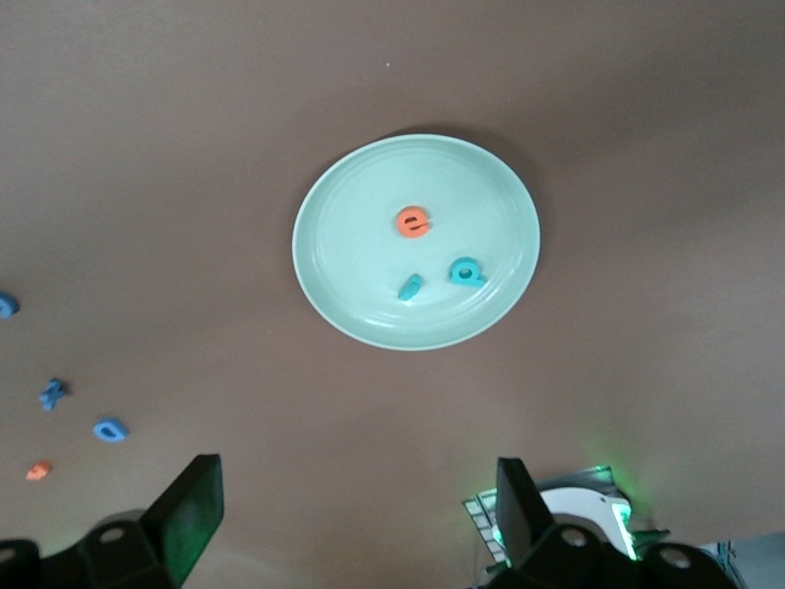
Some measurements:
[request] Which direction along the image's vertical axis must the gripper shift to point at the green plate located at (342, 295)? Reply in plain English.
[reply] To face the green plate located at (342, 295) head-on, the arm should shift in its camera frame up.
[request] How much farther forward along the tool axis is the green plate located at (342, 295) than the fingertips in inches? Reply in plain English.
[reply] In the gripper's forward direction, the gap from the tips to the green plate located at (342, 295) measures 10.3 in.
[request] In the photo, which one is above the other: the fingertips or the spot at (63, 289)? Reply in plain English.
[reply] The spot at (63, 289) appears above the fingertips in the photo.
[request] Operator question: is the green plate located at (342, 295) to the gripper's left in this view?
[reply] Yep
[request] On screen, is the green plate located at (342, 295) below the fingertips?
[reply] Nope.
